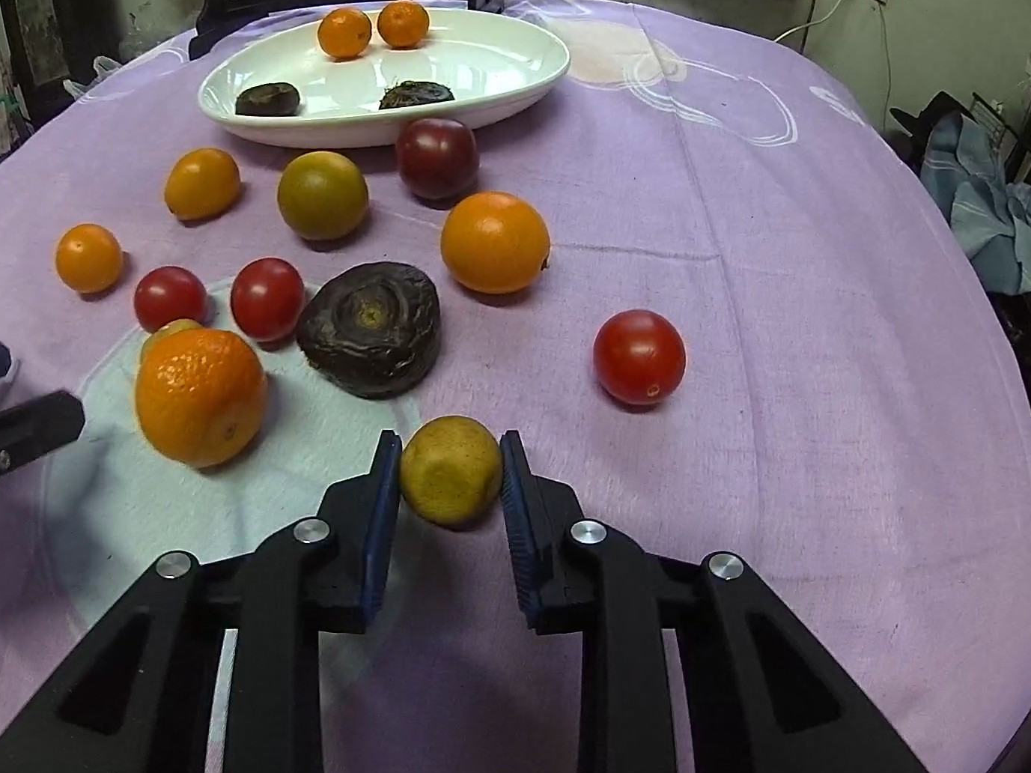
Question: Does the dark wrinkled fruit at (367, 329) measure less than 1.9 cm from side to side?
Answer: No.

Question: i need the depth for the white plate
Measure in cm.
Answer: 30.8 cm.

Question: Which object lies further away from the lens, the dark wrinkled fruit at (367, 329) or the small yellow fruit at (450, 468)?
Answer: The dark wrinkled fruit.

